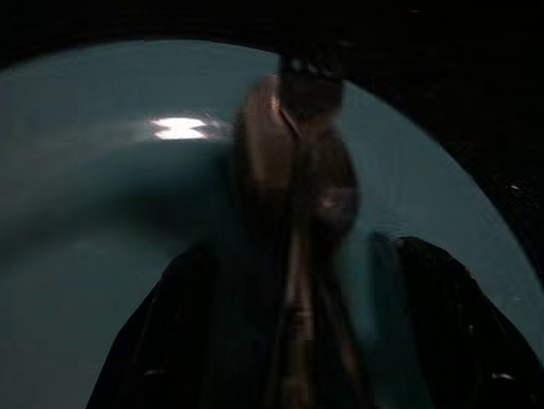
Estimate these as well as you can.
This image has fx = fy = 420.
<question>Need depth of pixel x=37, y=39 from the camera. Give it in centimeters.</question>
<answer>That's 17.0 centimeters.</answer>
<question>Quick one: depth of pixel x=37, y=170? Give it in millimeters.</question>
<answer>128 millimeters.</answer>
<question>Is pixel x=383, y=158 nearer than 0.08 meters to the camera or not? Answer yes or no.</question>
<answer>No.</answer>
